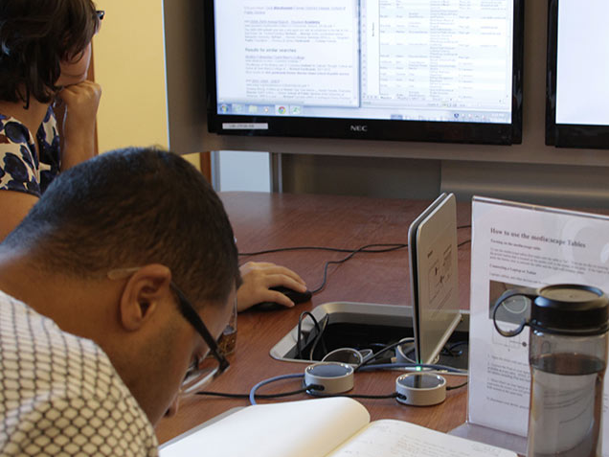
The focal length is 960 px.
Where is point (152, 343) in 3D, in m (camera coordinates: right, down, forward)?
(-0.11, 0.09, 0.73)

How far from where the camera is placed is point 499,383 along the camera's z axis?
1069 millimetres

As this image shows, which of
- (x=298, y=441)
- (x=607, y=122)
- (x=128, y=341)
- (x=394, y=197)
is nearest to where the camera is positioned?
(x=128, y=341)

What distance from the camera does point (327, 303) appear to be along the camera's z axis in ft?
5.17

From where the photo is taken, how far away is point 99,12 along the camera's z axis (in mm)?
1787

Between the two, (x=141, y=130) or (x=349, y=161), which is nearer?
(x=349, y=161)

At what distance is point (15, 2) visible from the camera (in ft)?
5.28

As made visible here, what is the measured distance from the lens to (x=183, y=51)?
7.57ft

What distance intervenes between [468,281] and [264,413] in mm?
654

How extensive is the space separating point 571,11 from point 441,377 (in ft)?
3.47

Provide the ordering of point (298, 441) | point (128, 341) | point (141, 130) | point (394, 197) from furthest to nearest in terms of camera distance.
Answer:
point (141, 130) → point (394, 197) → point (298, 441) → point (128, 341)

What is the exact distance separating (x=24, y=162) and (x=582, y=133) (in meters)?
1.16

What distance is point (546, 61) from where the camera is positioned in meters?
2.06

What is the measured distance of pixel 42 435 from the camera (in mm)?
573

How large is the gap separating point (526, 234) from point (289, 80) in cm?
128

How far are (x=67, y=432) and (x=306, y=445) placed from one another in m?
0.47

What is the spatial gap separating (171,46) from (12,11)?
0.69 m

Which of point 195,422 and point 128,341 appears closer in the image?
point 128,341

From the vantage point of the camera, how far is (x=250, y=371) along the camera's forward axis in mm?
1308

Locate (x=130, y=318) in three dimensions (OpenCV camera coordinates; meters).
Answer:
(-0.13, 0.07, 0.70)

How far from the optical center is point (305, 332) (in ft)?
4.79

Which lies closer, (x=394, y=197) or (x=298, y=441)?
(x=298, y=441)

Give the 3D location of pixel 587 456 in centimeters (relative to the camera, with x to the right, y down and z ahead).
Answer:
(26, 21, 85)
